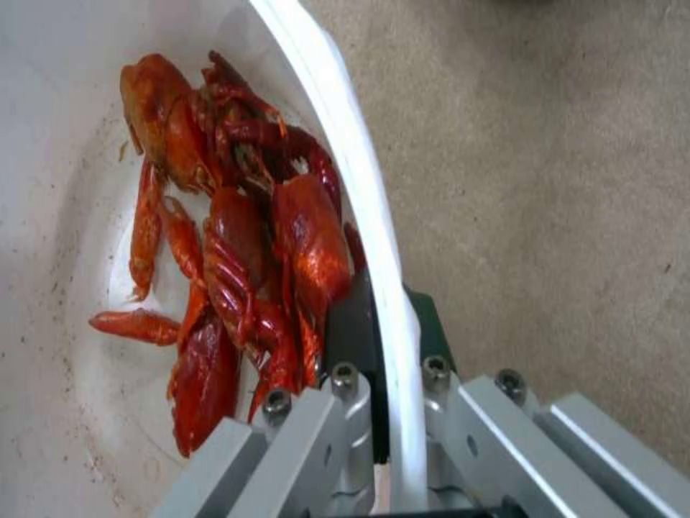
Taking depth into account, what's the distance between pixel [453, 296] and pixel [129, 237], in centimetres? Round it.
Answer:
67
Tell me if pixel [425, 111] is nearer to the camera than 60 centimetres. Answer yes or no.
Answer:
no
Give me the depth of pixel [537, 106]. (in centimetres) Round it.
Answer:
65
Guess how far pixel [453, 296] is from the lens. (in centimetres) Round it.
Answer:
76
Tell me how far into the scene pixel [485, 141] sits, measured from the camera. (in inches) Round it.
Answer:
27
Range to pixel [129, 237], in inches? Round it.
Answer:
7
